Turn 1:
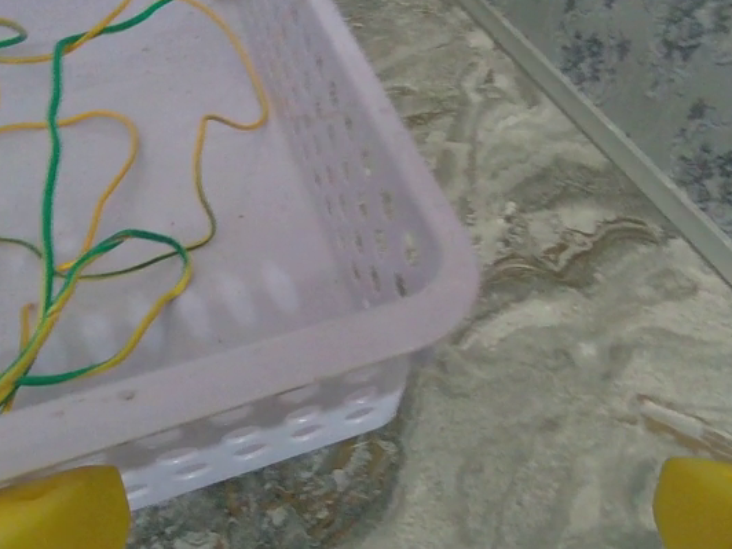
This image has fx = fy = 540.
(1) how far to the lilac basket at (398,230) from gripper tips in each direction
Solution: 0.2 centimetres right, 2.6 centimetres up, 6.1 centimetres forward
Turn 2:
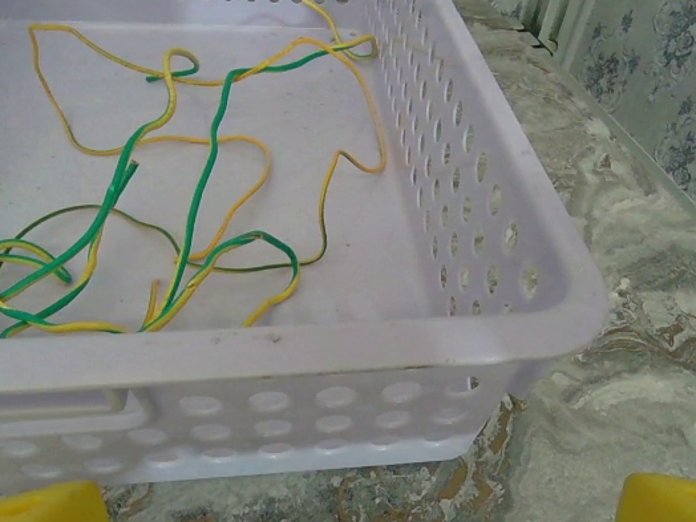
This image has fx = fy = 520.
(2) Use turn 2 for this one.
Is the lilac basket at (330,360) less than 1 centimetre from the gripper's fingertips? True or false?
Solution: false
